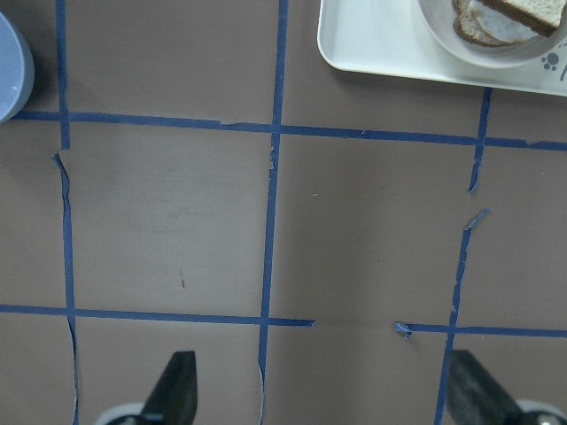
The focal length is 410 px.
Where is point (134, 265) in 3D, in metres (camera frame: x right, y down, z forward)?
(-0.187, 0.065, 0.499)

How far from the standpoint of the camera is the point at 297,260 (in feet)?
1.65

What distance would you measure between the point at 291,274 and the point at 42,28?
0.39 meters

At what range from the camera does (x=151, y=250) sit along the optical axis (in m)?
0.50

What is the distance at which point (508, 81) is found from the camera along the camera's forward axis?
0.47 meters

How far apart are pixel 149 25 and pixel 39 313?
37.2cm

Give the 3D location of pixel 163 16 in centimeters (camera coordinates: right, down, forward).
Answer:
(-13.5, -21.4, 44.7)

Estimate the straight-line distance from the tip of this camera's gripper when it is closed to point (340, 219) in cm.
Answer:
34.1

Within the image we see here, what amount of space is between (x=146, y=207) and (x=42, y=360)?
0.25 m

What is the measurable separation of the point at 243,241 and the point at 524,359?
400 mm

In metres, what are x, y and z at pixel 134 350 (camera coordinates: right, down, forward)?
(-0.195, 0.176, 0.521)

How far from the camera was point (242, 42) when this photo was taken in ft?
1.49

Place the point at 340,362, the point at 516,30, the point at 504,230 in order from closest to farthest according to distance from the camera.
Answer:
the point at 516,30 < the point at 504,230 < the point at 340,362

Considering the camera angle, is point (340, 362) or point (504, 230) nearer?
point (504, 230)

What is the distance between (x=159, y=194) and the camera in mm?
484

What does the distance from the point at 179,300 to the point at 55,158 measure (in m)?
0.22

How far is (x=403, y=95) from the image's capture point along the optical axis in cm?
46.8

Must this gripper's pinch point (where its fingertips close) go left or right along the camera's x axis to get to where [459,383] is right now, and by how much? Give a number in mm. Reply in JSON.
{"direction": "right", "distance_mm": 45}

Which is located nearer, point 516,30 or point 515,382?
point 516,30

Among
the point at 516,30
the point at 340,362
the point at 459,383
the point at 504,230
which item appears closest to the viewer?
the point at 459,383

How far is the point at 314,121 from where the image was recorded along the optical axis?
0.47 meters

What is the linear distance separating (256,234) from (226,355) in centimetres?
16.5

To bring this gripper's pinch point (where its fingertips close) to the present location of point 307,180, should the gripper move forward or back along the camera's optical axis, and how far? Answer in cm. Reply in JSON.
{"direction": "forward", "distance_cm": 32.4}

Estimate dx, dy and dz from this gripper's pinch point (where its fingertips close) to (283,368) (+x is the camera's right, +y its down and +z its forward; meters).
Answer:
(-0.016, 0.145, 0.371)

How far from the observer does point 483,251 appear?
500 millimetres

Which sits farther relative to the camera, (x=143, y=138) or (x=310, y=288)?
(x=310, y=288)

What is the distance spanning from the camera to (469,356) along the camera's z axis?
14.0 cm
